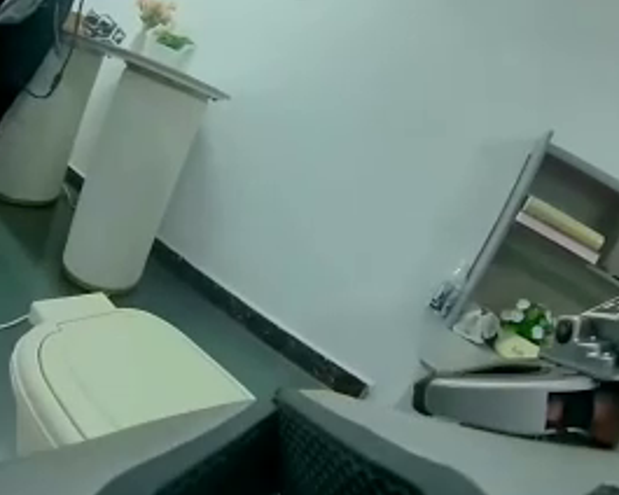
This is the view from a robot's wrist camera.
Which one is deeper in the image, the bin located at (117, 374) or the white pedestal located at (127, 169)?

the white pedestal

Please compare the surface at (344, 274) and the surface at (110, 75) and say which is nearer to the camera.

the surface at (344, 274)

Figure out whether the standing person located at (10, 19) or the surface at (517, 10) is nearer the camera.

the standing person located at (10, 19)

Tell me the distance from the camera to the surface at (372, 283). Give it in meters.

approx. 1.216 metres

Is the surface at (52, 232) at a shallower depth than the surface at (594, 239)?

no

how far is the bin located at (117, 374) from the white pedestal located at (127, 169) in real life
Give it in meters.

approx. 0.828 metres

